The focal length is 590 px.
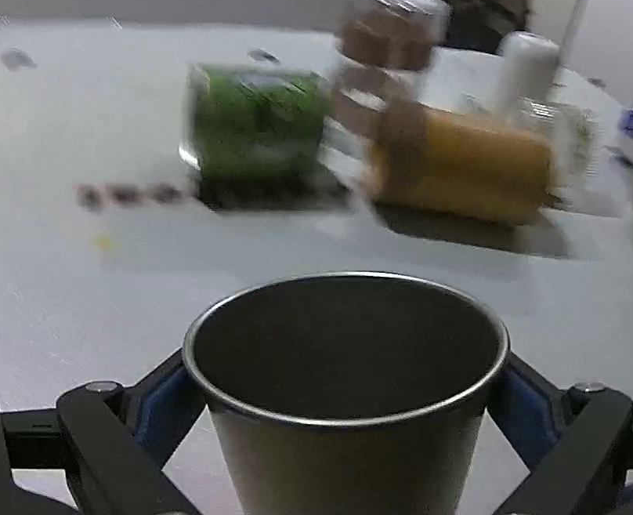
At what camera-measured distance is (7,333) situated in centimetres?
25.1

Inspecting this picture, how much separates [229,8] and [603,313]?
1095 millimetres

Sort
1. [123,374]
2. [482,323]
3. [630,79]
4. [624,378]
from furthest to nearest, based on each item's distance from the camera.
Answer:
[630,79] → [624,378] → [123,374] → [482,323]

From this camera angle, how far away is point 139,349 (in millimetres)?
263

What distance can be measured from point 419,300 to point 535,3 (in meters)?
2.38

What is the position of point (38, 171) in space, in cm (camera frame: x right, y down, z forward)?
(-18.5, -5.5, 35.5)

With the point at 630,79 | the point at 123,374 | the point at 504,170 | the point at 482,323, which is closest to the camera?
the point at 482,323

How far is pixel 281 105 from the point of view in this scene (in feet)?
1.16

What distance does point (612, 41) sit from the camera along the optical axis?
1760 millimetres

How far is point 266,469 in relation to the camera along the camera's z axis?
114 millimetres

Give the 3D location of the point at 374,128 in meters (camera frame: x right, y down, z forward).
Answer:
(0.038, -0.086, 0.384)

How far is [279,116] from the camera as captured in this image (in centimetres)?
35.2

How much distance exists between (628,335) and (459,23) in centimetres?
120.3

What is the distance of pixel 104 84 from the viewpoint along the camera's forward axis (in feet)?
1.54

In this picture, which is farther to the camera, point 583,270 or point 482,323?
point 583,270

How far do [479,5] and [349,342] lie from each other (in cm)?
139.6

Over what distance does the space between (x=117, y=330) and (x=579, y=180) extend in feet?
1.23

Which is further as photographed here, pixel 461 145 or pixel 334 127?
pixel 334 127

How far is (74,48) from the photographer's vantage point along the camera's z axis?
52.1 centimetres

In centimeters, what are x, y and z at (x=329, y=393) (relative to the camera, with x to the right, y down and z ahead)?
(0.3, 3.7, 15.6)

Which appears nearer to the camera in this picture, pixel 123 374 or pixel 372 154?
pixel 123 374

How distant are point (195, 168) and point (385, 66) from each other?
15.5cm

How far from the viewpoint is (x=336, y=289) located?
153 millimetres
